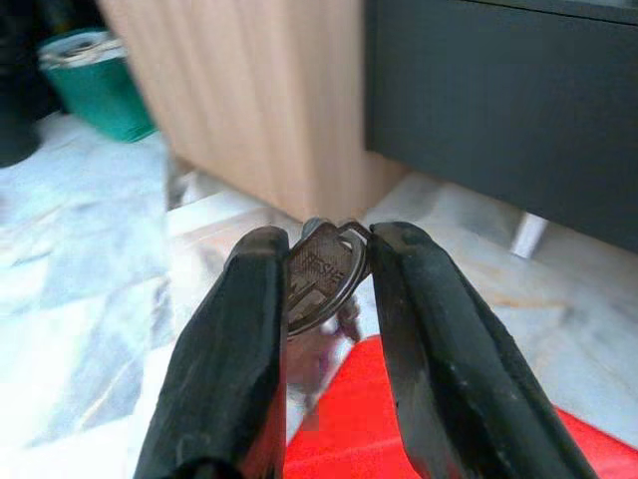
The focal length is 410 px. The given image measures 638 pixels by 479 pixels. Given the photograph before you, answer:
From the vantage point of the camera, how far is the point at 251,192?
0.99m

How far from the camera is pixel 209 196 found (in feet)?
3.72

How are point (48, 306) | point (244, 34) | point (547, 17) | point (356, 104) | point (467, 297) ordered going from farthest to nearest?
point (48, 306), point (356, 104), point (244, 34), point (547, 17), point (467, 297)

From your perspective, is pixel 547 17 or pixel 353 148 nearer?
pixel 547 17

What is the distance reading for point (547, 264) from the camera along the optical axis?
0.87m

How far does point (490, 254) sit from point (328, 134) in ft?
1.51

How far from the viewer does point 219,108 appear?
83.6 cm

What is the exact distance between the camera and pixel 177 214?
109.9cm

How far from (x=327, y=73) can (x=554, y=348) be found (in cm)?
66.2

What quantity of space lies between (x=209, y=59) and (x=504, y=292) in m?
0.75

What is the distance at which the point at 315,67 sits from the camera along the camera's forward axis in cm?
65.2

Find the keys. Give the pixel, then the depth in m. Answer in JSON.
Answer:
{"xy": [321, 277], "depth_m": 0.104}

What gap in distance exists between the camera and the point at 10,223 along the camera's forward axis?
114.4cm

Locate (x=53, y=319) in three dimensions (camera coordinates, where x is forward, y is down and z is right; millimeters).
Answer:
(914, 193, -608)

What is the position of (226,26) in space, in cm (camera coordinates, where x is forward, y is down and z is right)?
(65.5, -34.2, -15.1)

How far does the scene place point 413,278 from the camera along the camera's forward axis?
0.07 meters

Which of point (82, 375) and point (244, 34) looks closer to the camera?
point (244, 34)

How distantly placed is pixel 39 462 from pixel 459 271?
36.55 inches
